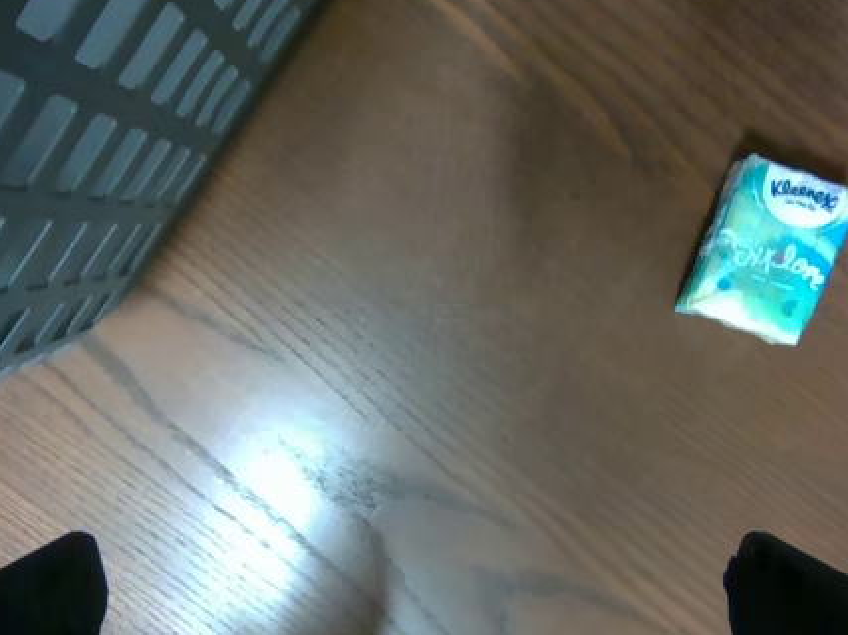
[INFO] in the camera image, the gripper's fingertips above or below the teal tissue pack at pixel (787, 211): below
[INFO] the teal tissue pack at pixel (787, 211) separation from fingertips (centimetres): 26.5
